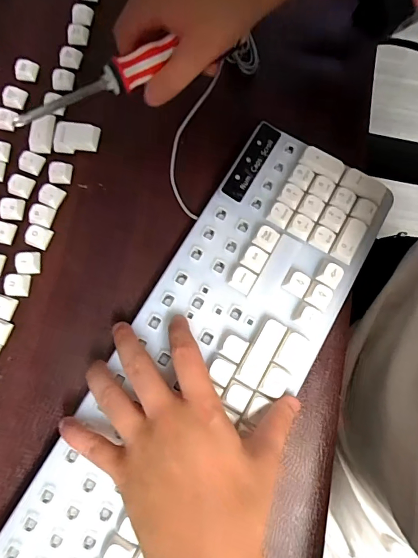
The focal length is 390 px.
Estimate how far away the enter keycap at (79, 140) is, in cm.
33.7
